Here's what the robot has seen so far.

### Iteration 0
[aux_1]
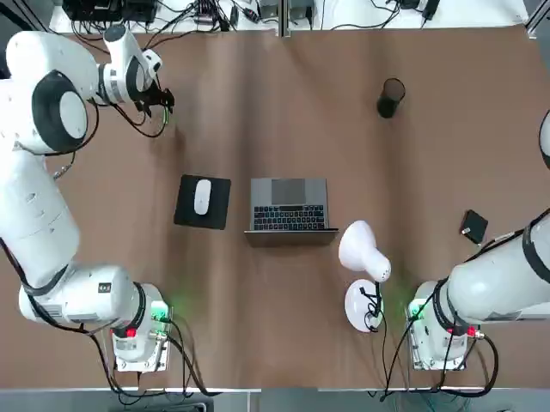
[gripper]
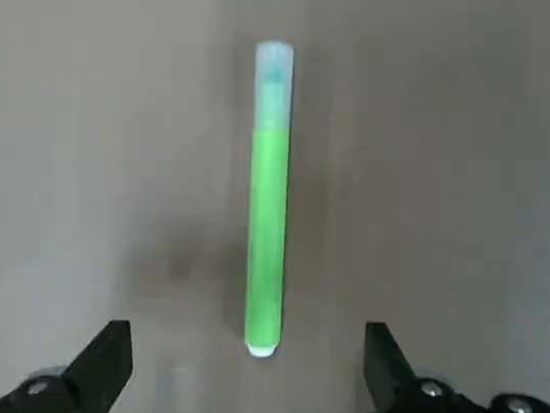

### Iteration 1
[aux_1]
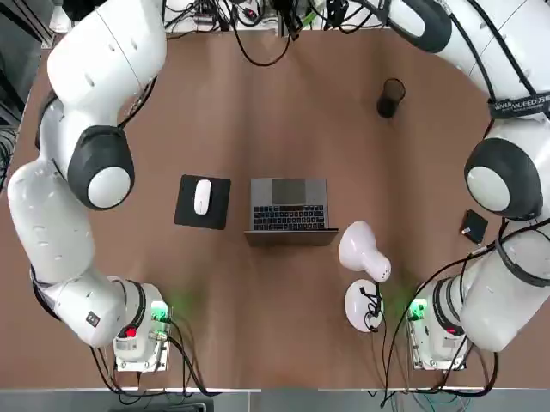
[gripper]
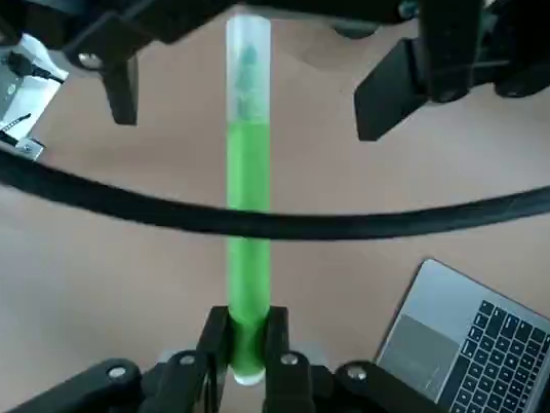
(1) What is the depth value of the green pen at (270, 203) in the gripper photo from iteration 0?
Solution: 17.0 centimetres
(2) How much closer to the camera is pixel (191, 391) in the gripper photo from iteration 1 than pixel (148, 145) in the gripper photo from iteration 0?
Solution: 7.7 centimetres
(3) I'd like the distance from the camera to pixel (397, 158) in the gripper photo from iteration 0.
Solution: 17.4 centimetres
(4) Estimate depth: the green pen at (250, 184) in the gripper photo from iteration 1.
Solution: 13.7 centimetres
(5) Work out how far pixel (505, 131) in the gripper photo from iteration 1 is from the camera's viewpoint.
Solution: 58.0 centimetres
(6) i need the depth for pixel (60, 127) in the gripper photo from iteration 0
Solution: 17.2 centimetres
